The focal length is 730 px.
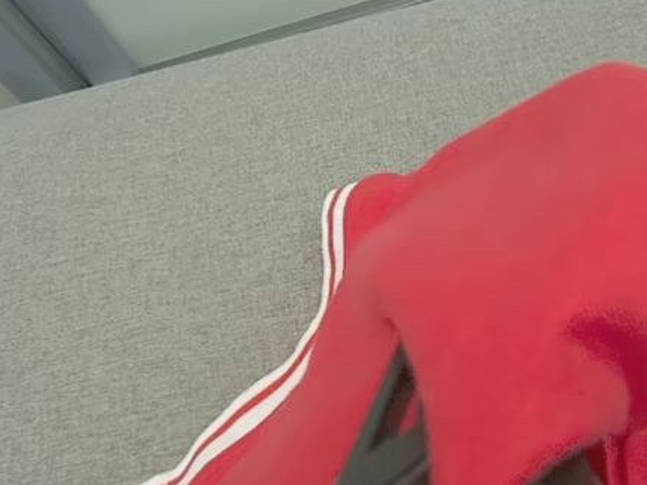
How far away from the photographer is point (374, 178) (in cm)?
28.0

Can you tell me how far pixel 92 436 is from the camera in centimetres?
27.6

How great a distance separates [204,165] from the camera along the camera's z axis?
0.325 m

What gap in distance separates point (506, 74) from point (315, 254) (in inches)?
4.44

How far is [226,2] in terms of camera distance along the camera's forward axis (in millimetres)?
682

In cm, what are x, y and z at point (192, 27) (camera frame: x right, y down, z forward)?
(-11.7, -19.5, 70.6)

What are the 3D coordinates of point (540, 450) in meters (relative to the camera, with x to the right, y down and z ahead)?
(0.022, 0.021, 0.073)

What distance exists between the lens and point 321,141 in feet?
1.034

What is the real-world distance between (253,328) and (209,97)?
12.0 centimetres

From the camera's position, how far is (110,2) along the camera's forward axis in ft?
2.189

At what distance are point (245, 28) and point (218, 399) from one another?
1.679ft

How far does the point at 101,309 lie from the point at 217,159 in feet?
0.255

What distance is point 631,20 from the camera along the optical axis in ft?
1.023

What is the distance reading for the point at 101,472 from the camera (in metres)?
0.269

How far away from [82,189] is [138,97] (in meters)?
0.052

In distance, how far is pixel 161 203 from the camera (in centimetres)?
32.0

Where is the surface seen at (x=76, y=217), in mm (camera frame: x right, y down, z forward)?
(-102, -10, 328)
